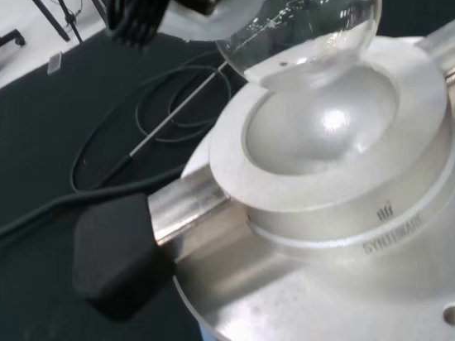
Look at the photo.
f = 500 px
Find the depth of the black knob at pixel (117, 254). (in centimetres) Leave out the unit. 16.9
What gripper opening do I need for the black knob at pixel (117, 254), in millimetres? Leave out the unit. 31
